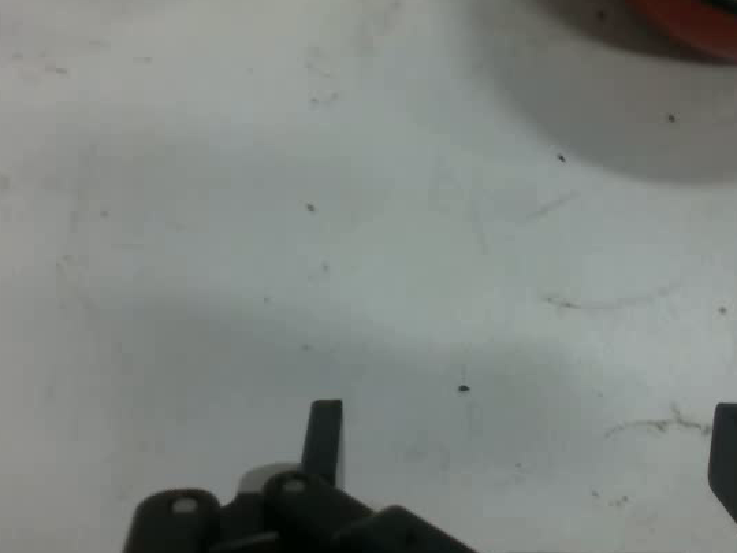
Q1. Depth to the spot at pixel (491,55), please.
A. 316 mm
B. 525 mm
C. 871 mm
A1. A. 316 mm

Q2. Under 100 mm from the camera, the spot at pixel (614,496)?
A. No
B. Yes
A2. A. No

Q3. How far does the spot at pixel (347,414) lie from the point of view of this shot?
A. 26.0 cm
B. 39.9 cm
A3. A. 26.0 cm

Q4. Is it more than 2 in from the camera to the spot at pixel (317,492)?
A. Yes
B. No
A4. A. Yes

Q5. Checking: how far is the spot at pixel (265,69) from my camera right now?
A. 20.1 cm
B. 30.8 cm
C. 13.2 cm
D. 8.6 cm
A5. B. 30.8 cm

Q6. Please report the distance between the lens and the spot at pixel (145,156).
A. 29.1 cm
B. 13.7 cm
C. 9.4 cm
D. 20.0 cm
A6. A. 29.1 cm

